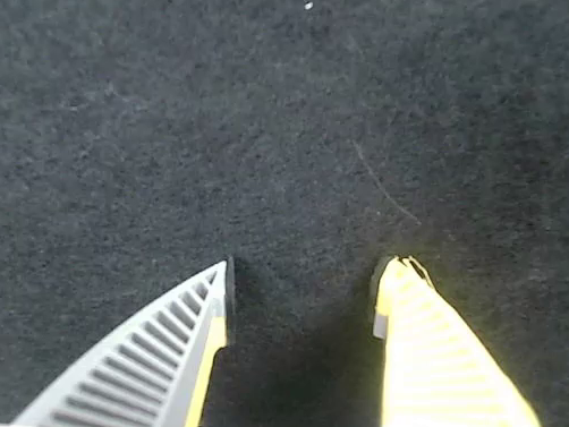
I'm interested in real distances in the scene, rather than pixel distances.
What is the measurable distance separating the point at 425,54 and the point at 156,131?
0.071 metres

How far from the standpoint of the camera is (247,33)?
0.126 metres

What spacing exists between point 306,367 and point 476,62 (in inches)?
3.96

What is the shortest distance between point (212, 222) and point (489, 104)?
3.09 inches

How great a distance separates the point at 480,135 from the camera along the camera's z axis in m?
0.136

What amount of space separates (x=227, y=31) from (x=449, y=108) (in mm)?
59

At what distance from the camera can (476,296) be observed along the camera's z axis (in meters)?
0.154

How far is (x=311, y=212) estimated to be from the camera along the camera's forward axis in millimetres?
143

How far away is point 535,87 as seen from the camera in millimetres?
131

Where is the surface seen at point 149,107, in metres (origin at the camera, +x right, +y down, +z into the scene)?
(-0.035, -0.028, 0.132)

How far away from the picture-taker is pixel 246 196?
14.2 cm

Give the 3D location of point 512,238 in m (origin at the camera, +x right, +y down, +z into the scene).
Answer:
(0.063, 0.007, 0.147)

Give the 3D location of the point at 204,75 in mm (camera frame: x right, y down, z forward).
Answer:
(-20, -35, 129)

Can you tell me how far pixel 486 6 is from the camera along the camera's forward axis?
124 mm

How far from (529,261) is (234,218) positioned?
0.275 feet

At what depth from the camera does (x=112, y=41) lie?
0.126 m

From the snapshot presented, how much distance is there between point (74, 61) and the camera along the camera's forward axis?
12.8 centimetres

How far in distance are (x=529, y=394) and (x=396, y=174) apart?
8.5 cm
